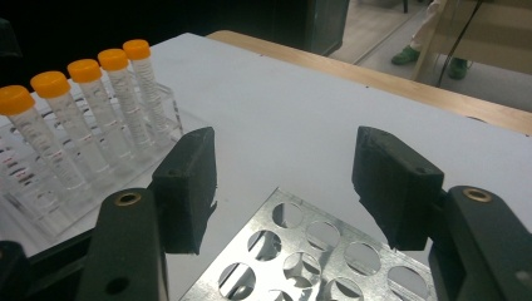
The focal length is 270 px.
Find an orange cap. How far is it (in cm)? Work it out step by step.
Pixel: (16, 100)
Endpoints: (17, 85), (17, 113)
Size in the image = 113 - 85 = 28 px
True size ≈ 1.9 cm
Distance = focal length * true size / size in the image = 270 * 1.9 / 28 = 18.3 cm
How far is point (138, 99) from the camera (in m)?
0.26
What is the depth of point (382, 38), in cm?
241.8
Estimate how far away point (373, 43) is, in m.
2.32
